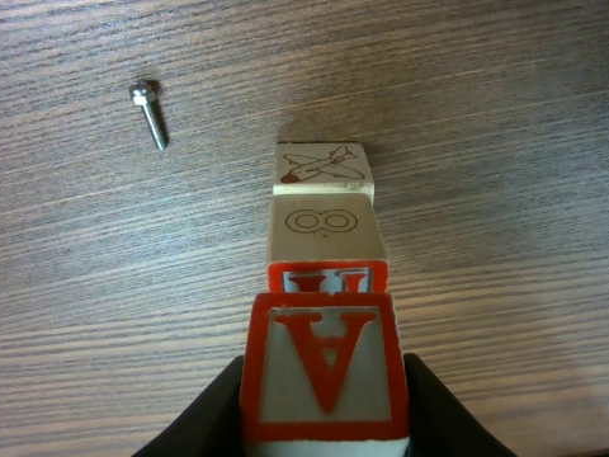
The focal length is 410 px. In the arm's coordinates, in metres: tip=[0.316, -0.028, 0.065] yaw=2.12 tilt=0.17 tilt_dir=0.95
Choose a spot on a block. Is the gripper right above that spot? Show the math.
Block: pixel (324, 382)
Going straight down, the gripper lands at: (318, 199)
Offset right in the image ≈ -0.002 m
Offset up in the image ≈ 0.015 m (measured parallel to the ground, though from here the point appears below the landing spot)
Image right, in the arm's axes = (cos(yaw), sin(yaw)) = (cos(2.12), sin(2.12)) = (-0.522, 0.853)
Image up, in the arm's axes = (-sin(yaw), cos(yaw)) = (-0.853, -0.522)
Move = offset right × image right + offset up × image up = -0.002 × (-0.522, 0.853) + 0.015 × (-0.853, -0.522) = (-0.012, -0.010) m
New position = tip + move = (0.316, -0.028) + (-0.012, -0.010) = (0.304, -0.038) m
Distance to move = √((-0.012)² + (-0.010)²) = 0.016 m
Lined up (within 0.02 m)? 0.016 < 0.02, so yes
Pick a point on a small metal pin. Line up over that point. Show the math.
Small metal pin: pixel (144, 94)
Going straight down, the gripper lands at: (318, 199)
Offset right in the image ≈ -0.053 m
Offset up in the image ≈ 0.043 m
Image right, in the arm's axes = (cos(yaw), sin(yaw)) = (cos(2.12), sin(2.12)) = (-0.522, 0.853)
Image up, in the arm's axes = (-sin(yaw), cos(yaw)) = (-0.853, -0.522)
Move = offset right × image right + offset up × image up = -0.053 × (-0.522, 0.853) + 0.043 × (-0.853, -0.522) = (-0.009, -0.068) m
New position = tip + move = (0.316, -0.028) + (-0.009, -0.068) = (0.307, -0.096) m
Distance to move = √((-0.009)² + (-0.068)²) = 0.069 m
Lined up before moving (within 0.02 m)? 0.069 ≥ 0.02, so no
